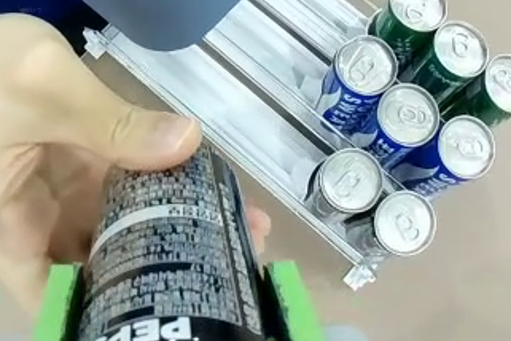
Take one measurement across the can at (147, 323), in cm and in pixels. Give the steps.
True size ≈ 4.1 cm
Edges: (76, 338), (259, 300)
Size in the image = √((259 - 76)² + (338 - 300)²) = 187 px
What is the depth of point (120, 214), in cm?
15.3
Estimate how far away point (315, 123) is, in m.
0.57
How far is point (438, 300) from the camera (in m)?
0.52
